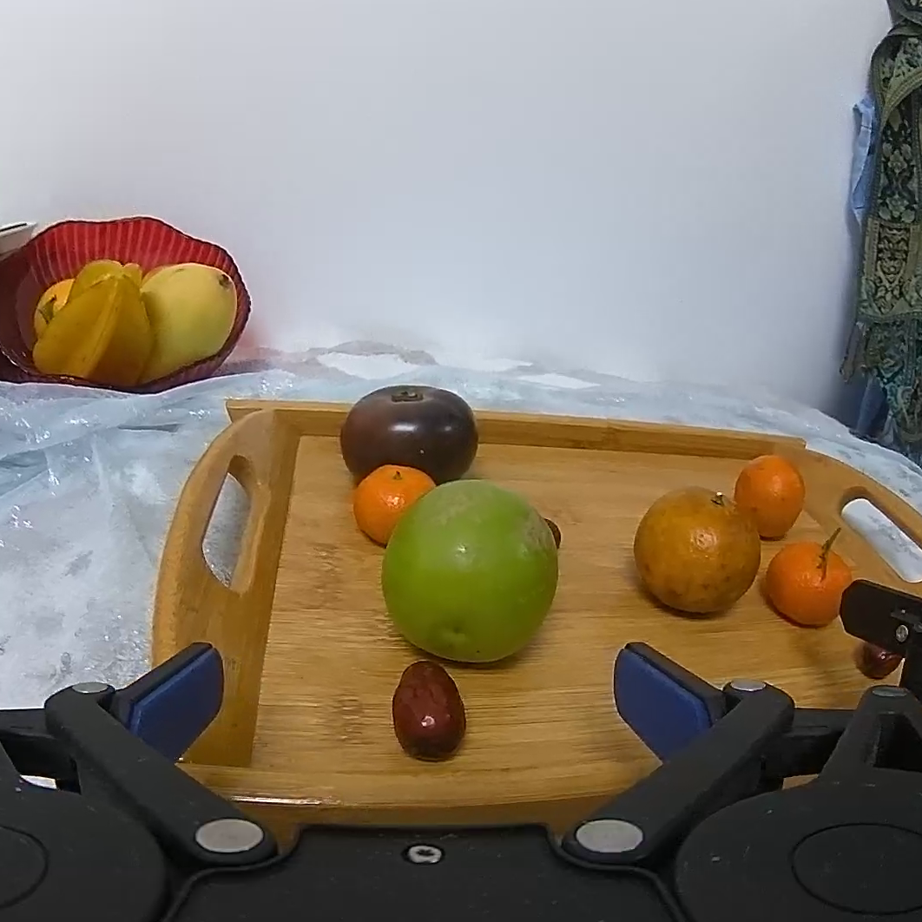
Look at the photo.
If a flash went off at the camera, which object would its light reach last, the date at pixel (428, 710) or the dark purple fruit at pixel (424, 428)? the dark purple fruit
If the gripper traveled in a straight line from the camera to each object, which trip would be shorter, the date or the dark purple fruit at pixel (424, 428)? the date
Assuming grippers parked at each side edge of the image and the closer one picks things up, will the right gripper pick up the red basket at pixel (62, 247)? no
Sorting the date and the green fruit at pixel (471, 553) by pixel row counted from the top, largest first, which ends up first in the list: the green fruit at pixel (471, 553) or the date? the date
